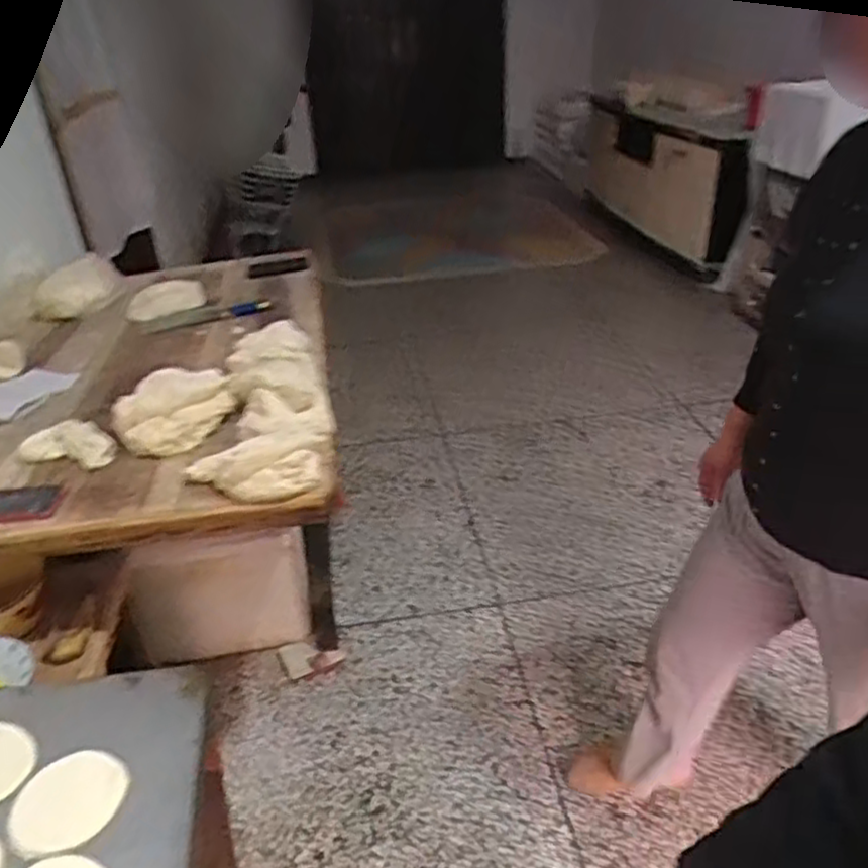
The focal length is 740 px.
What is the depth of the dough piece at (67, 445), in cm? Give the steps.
Edges: (21, 443), (116, 455)
True size ≈ 16.6 cm
Size in the image = sqrt((116 - 21)^2 + (455 - 443)^2) = 96 px
Depth = focal length * true size / size in the image = 740 * 16.6 / 96 = 128.0 cm
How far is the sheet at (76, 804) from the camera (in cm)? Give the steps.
Edges: (118, 757), (20, 856)
True size ≈ 15.8 cm
Size in the image = sqrt((118 - 20)^2 + (856 - 757)^2) = 139 px
Depth = focal length * true size / size in the image = 740 * 15.8 / 139 = 84.1 cm
